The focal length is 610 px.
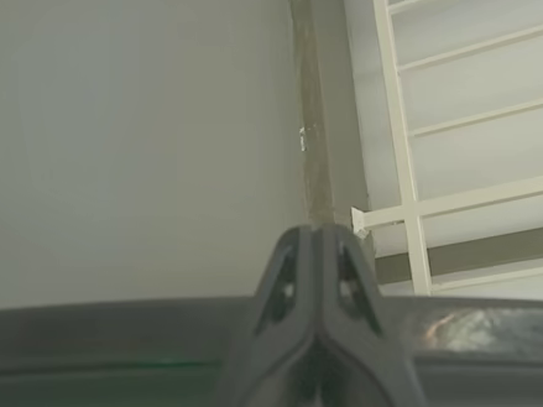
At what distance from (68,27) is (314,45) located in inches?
26.68

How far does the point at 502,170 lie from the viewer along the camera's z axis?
1.38m

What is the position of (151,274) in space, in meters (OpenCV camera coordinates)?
(-0.167, 0.098, 0.886)

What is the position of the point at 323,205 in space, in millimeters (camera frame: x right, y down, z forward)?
(110, 6, 1290)

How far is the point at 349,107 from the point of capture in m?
1.43

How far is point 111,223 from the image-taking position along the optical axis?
83.8 cm

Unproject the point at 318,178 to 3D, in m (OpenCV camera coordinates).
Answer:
(0.100, -0.052, 1.304)

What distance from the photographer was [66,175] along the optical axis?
0.78 m

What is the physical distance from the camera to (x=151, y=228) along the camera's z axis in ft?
2.96

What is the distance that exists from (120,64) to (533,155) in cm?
95.1

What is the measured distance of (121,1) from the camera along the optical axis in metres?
0.94

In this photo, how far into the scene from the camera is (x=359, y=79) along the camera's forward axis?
1.48 meters

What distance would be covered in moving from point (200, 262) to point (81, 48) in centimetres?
37.4

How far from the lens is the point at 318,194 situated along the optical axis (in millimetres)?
1305

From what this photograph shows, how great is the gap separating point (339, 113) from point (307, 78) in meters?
0.11

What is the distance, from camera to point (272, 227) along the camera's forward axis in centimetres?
122.3
